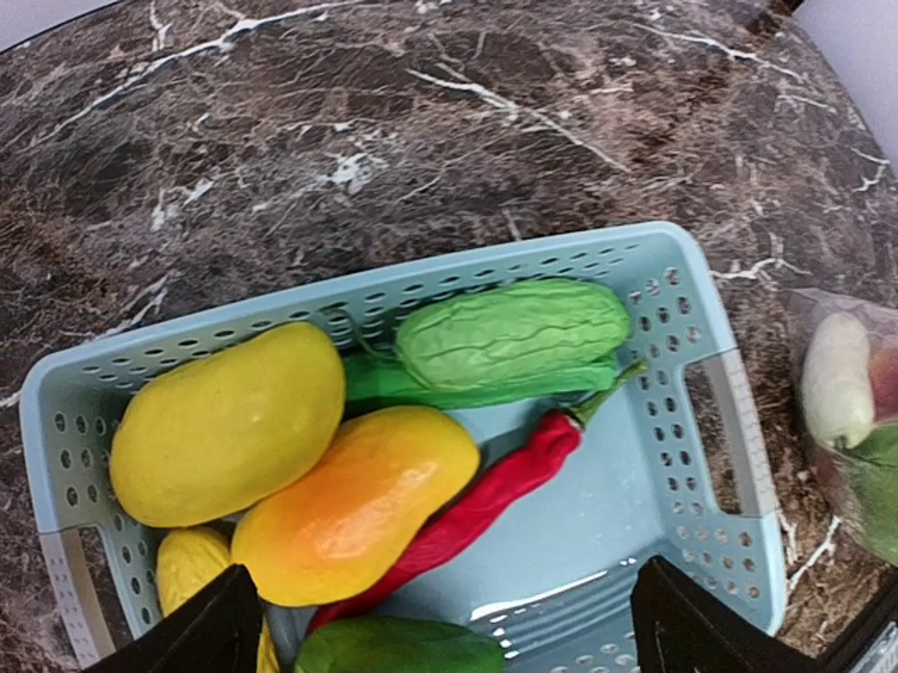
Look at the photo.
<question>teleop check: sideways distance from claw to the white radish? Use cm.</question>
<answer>right: 25.5</answer>
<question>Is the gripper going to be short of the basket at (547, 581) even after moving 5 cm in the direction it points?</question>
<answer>Yes.</answer>
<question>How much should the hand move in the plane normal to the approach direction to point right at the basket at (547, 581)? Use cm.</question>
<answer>right: 5.6; down: 12.6</answer>
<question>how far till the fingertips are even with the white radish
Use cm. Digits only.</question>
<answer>13.9</answer>
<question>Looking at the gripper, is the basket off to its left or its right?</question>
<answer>right</answer>
